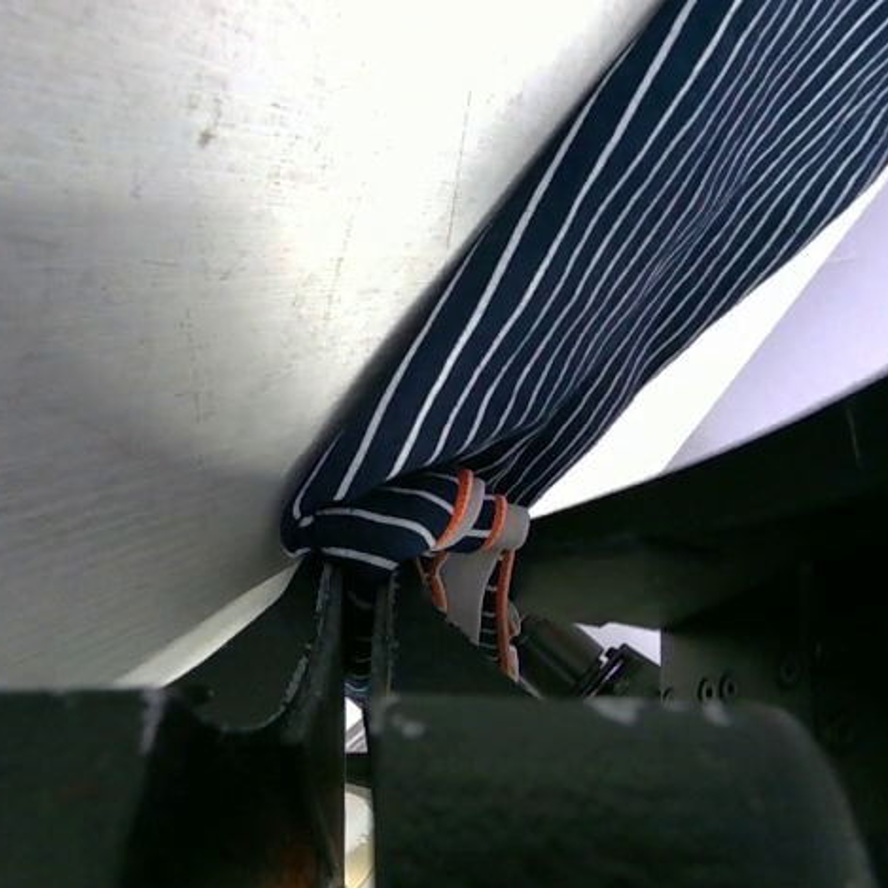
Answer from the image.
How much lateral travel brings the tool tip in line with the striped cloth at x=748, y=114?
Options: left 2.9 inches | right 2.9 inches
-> right 2.9 inches
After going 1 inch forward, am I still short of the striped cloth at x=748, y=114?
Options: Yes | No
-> Yes
